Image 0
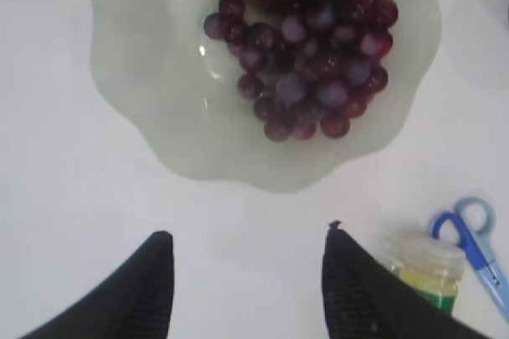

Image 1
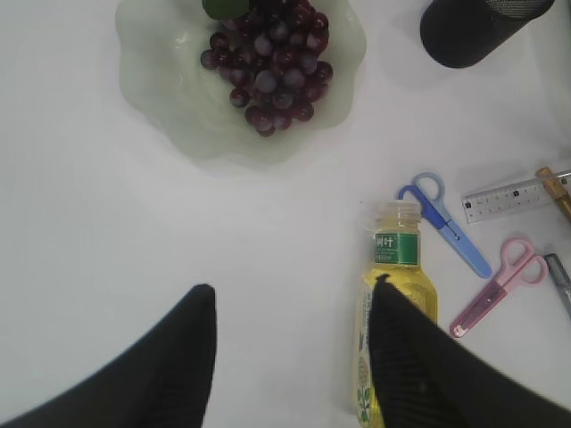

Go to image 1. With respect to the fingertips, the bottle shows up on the right side of the frame.
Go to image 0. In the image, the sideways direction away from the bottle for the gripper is left.
